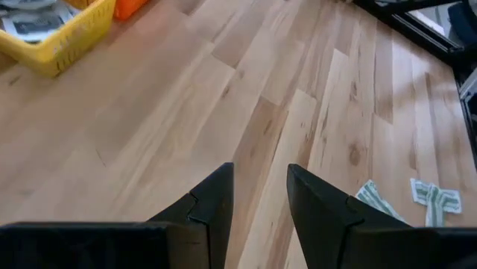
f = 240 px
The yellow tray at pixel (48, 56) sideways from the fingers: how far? 17.2 centimetres left
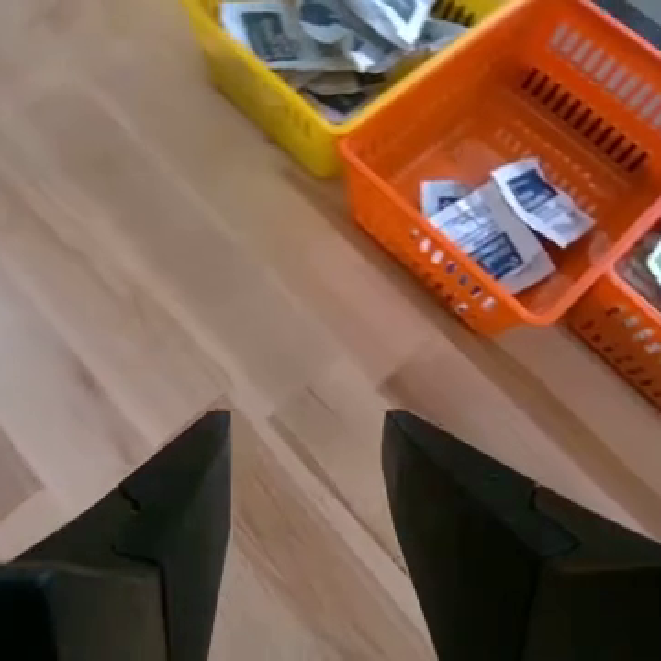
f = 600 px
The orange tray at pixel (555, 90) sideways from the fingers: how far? 14.7 centimetres right
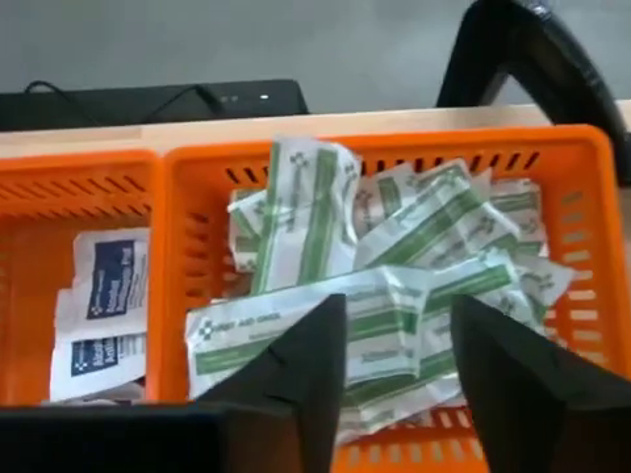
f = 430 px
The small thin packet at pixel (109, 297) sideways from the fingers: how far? 12.0 centimetres left
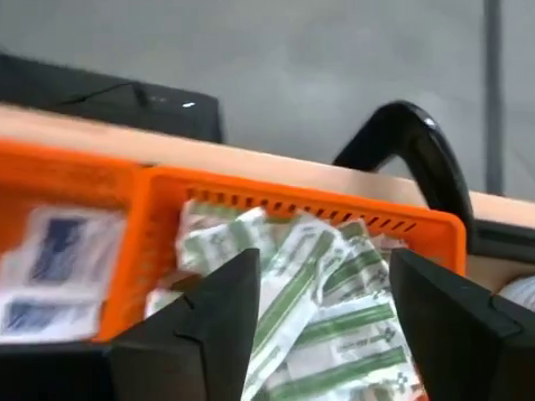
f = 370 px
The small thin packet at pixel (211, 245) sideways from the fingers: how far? 4.6 centimetres left
